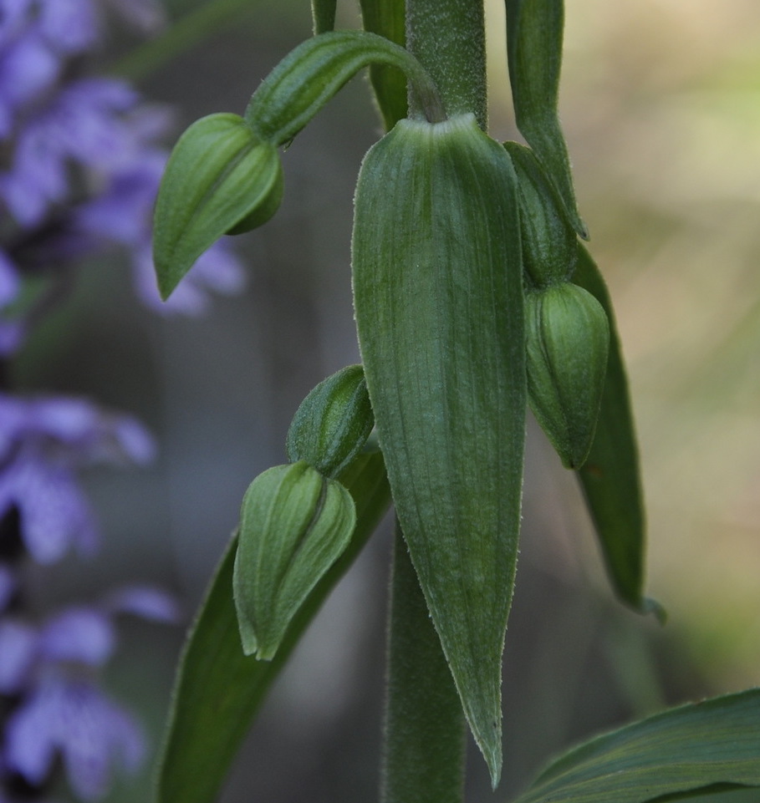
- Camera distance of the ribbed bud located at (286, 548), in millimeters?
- around 106 mm
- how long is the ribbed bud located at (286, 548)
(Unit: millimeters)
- around 12 mm
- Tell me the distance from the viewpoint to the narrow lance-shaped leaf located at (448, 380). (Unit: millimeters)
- around 105 mm
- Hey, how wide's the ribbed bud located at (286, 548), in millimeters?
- around 6 mm
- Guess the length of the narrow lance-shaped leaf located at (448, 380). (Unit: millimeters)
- around 39 mm
